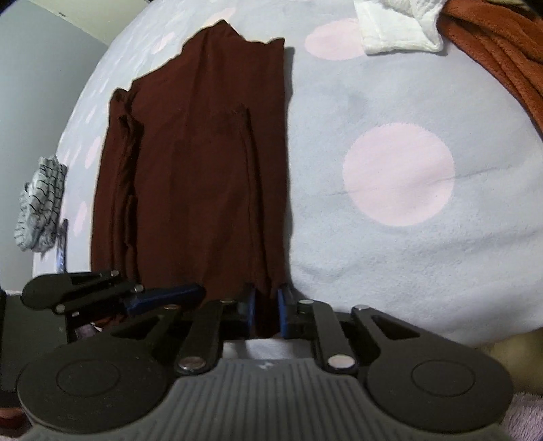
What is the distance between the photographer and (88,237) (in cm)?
33.9

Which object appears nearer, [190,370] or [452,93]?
[190,370]

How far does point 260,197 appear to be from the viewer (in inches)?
6.78

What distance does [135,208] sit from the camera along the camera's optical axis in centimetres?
25.6

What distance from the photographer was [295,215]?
163mm

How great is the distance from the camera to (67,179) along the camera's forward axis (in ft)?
1.710

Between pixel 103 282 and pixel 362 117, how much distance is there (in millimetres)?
246

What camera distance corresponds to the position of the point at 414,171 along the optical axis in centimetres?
12.9

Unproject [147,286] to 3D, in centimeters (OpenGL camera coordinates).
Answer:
(-11.7, -5.6, -22.2)

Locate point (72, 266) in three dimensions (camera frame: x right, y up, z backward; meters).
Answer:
(-0.368, -0.071, -0.367)

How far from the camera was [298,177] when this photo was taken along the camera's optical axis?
0.168 metres

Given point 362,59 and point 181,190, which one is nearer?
point 362,59

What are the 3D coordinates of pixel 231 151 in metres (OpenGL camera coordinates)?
(-0.030, 0.063, -0.199)

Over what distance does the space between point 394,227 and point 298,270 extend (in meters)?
0.063

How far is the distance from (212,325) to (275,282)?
0.078m

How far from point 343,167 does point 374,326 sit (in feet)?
0.351

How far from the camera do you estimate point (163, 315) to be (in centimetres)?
7.8

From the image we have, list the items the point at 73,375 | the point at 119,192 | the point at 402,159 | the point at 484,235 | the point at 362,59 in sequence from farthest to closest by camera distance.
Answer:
the point at 119,192
the point at 362,59
the point at 402,159
the point at 484,235
the point at 73,375

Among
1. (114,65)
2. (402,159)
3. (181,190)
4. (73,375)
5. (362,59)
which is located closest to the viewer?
(73,375)

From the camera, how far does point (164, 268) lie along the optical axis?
0.212 metres

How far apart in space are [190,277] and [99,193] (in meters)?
0.220

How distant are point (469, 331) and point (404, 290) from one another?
0.047 meters

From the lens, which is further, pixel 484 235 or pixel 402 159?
pixel 402 159
